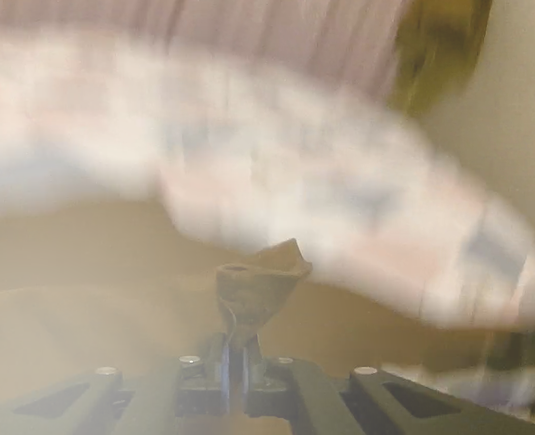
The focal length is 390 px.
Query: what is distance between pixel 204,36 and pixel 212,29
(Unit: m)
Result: It's about 0.04 metres.
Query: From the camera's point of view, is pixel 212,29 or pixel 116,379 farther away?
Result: Pixel 212,29, I'd say.
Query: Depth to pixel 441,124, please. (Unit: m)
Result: Estimated at 1.97 metres.
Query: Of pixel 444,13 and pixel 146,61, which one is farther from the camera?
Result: My answer is pixel 444,13.
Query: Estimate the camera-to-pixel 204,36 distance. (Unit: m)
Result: Pixel 204,36 sits about 1.49 metres away.
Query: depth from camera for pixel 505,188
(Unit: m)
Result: About 1.59 metres.
